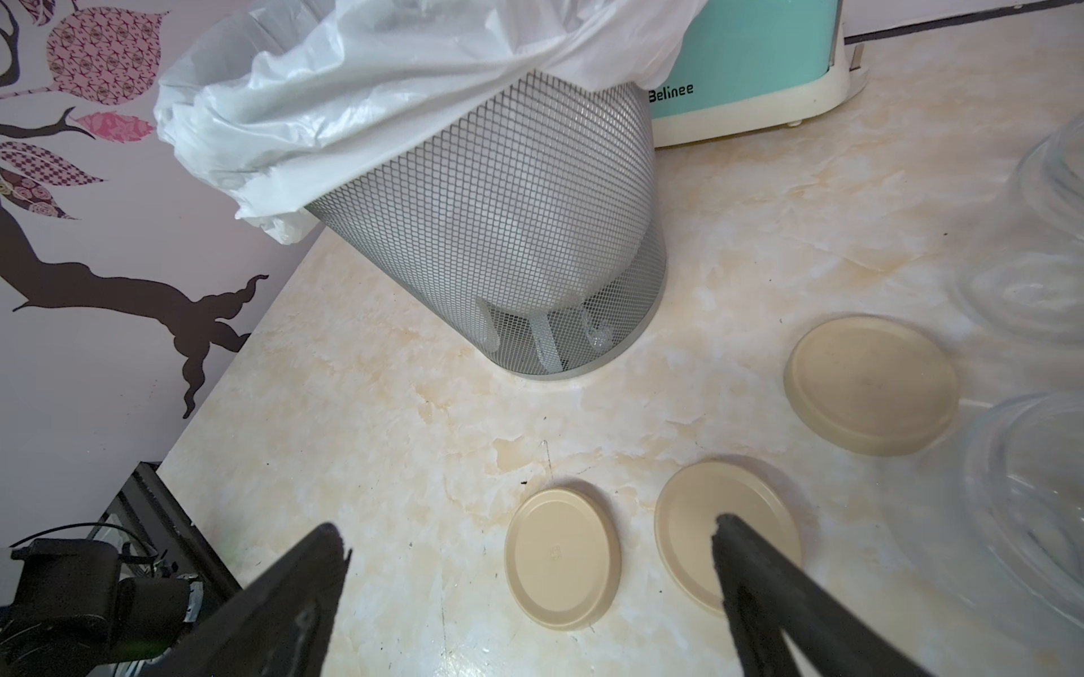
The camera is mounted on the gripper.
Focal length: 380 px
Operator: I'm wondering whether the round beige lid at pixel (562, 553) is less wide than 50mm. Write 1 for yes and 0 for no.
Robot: 0
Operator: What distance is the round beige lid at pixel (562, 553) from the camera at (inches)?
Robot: 10.9in
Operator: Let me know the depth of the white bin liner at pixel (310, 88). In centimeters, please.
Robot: 12.5cm
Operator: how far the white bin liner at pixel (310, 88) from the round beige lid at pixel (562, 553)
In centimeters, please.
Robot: 29.1cm
